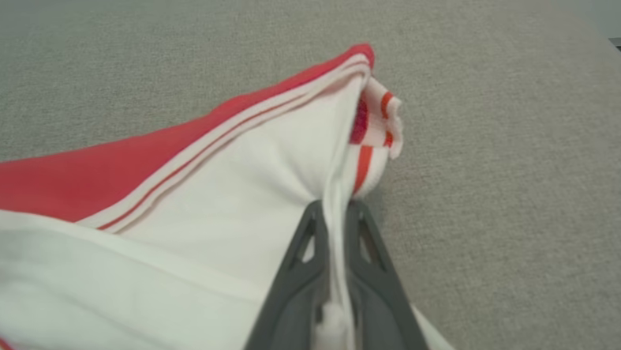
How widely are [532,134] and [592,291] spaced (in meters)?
0.090

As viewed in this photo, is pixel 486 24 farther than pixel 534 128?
Yes

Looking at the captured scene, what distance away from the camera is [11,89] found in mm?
264

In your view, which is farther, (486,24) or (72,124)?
(486,24)

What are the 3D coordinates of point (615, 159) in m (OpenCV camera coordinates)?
(0.161, -0.008, 0.190)

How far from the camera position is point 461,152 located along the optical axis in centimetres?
19.9

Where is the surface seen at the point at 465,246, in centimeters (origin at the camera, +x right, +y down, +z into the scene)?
(7.0, 3.2, 16.7)

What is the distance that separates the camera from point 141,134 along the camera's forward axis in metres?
0.224

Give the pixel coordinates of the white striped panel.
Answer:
[217, 225]

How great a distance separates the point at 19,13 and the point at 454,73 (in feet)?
1.226

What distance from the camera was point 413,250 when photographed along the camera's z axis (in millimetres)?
168

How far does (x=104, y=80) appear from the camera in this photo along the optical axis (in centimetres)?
26.0

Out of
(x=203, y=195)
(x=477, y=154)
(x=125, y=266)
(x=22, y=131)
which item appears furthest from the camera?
(x=22, y=131)

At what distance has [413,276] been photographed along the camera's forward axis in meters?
0.161

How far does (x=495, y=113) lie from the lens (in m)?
0.215

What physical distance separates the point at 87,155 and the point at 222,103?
0.075 meters

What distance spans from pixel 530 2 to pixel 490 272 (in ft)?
0.779

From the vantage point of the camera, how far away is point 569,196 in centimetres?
17.8
